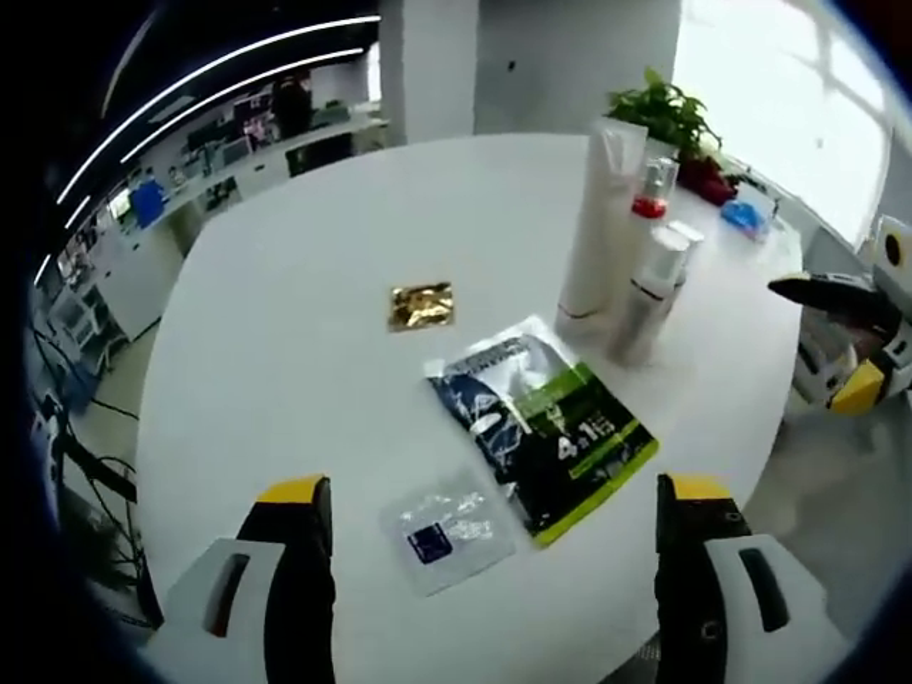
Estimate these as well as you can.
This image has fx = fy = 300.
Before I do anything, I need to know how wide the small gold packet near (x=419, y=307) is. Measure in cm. 6.1 centimetres
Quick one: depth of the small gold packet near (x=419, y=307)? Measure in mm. 286 millimetres
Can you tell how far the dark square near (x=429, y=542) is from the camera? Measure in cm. 15.5 centimetres
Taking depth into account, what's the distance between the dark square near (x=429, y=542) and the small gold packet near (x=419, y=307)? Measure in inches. 8.2 inches
